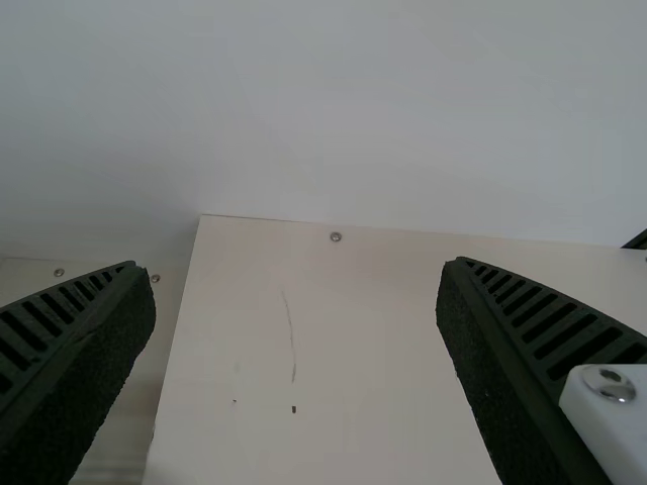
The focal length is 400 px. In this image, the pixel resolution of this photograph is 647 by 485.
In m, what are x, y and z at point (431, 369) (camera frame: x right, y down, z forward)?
(0.115, 0.142, 0.420)

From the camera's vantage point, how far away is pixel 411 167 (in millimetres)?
421

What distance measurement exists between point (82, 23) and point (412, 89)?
26.8 centimetres

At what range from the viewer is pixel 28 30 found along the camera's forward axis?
0.992 ft

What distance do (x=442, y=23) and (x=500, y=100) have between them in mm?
97

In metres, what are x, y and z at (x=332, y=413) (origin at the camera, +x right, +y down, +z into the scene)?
(0.008, 0.174, 0.384)

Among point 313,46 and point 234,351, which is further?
point 234,351

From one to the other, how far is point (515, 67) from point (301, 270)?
0.295 m

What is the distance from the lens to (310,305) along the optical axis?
444 millimetres

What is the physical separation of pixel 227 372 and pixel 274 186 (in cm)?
20.4

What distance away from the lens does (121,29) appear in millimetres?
301

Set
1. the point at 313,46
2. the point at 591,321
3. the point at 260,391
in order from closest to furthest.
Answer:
the point at 591,321
the point at 313,46
the point at 260,391

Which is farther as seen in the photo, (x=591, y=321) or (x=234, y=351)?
(x=234, y=351)

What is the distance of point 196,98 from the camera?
35.2cm

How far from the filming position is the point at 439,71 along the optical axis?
12.95 inches

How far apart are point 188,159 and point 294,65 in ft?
0.522

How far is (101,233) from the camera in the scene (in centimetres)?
53.0

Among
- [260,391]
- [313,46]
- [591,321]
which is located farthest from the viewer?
[260,391]

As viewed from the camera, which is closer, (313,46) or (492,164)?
(313,46)

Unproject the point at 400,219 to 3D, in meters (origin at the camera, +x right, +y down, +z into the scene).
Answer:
(0.097, -0.021, 0.498)

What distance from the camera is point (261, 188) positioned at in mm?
450

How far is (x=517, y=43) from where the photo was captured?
310mm

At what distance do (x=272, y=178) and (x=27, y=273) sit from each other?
1.379 ft
